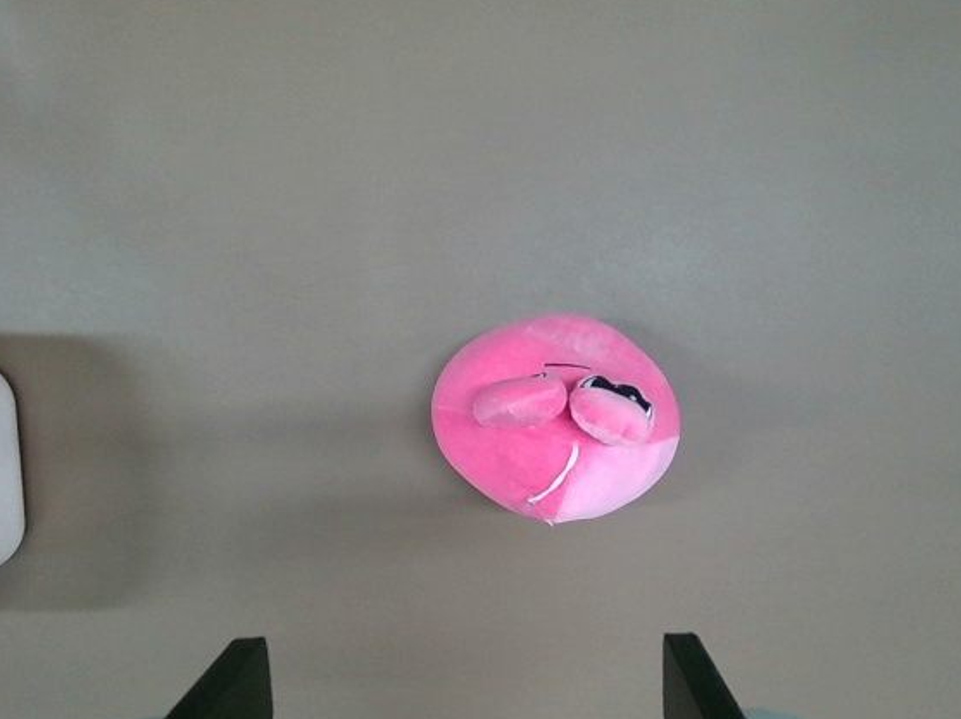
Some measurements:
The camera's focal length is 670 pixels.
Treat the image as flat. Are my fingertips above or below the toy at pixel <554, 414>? Below
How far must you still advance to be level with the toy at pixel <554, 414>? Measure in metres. Approximately 0.262 metres
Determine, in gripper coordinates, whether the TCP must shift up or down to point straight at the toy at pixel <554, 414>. Up
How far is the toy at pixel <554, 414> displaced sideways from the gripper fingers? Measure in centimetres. 4.0 centimetres to the right
